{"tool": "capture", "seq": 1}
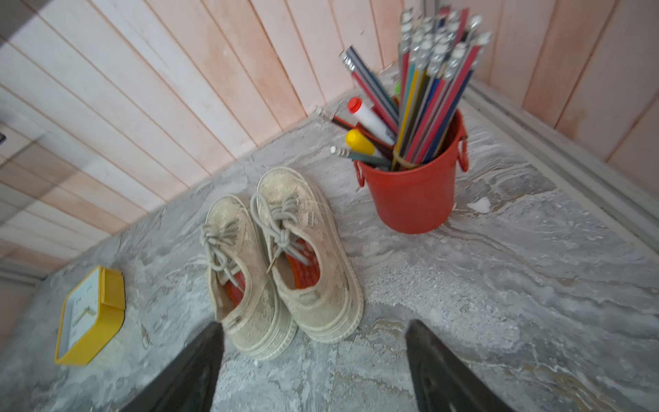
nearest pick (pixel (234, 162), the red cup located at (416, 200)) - the red cup located at (416, 200)
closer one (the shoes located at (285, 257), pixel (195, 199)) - the shoes located at (285, 257)
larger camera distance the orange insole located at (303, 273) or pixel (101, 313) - pixel (101, 313)
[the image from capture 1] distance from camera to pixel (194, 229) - 47.6 centimeters
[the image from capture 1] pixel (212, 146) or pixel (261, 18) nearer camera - pixel (261, 18)
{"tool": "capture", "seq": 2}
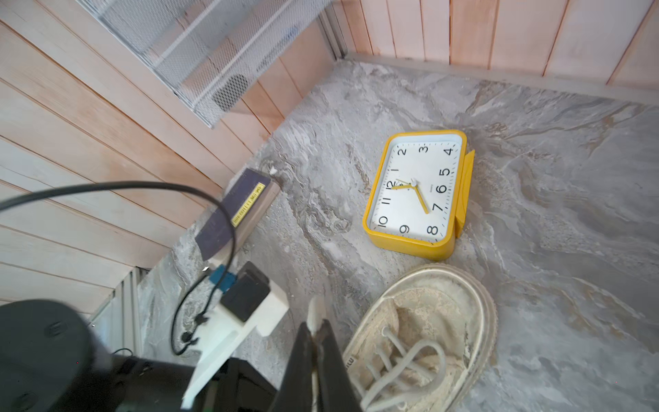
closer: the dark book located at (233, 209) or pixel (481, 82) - pixel (481, 82)
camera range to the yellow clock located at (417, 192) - 27.8 centimeters
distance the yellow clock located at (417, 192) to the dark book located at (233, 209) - 34.9 centimeters
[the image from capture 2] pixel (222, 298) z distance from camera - 17.0 centimeters
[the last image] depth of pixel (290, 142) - 50.9 centimeters
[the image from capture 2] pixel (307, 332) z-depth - 8.4 centimeters
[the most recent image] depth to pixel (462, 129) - 32.5 centimeters
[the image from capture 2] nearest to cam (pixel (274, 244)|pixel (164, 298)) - pixel (274, 244)
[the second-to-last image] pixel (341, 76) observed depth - 46.8 centimeters
